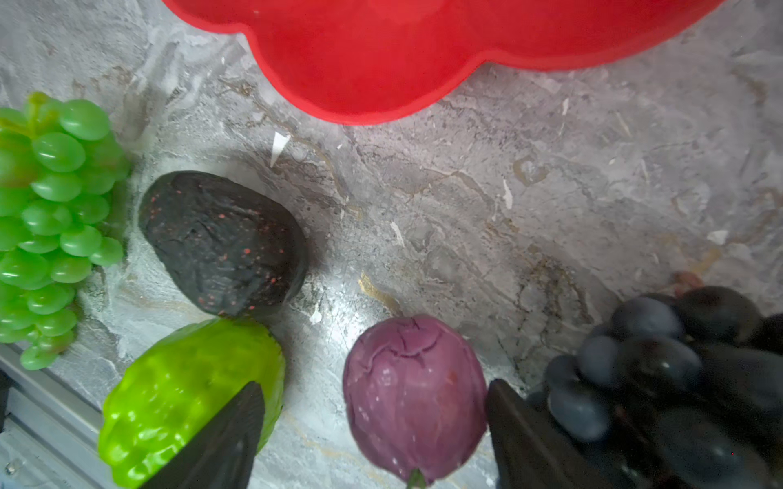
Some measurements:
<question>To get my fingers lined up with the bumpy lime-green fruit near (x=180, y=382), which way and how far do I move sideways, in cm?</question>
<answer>8.1 left</answer>
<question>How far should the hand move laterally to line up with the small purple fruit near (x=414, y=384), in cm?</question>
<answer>1.1 right</answer>
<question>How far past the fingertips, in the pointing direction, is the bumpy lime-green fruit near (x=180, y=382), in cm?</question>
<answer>1.3</answer>
